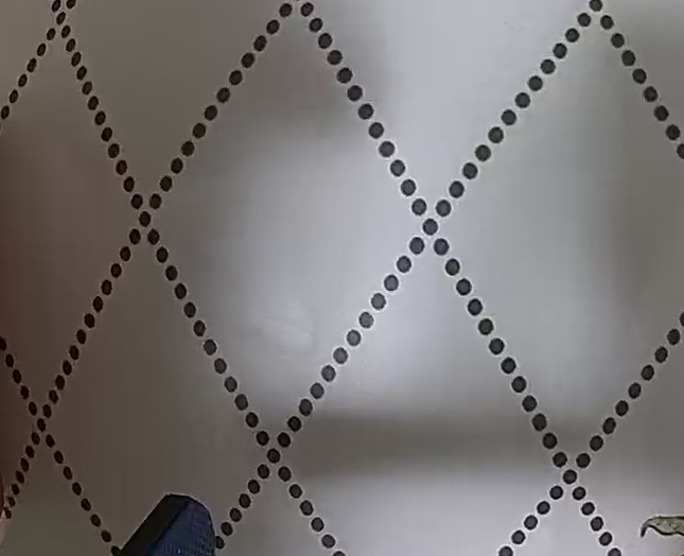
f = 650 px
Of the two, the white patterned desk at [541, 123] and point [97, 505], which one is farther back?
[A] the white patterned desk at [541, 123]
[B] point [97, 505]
[B]
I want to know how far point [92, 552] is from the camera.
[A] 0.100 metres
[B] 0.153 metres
[B]
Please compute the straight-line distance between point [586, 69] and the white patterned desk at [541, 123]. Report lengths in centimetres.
1.6 centimetres
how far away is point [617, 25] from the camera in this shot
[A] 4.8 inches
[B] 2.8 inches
[A]
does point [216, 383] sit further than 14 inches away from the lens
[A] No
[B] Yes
[A]
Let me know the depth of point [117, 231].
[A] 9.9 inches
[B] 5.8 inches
[B]
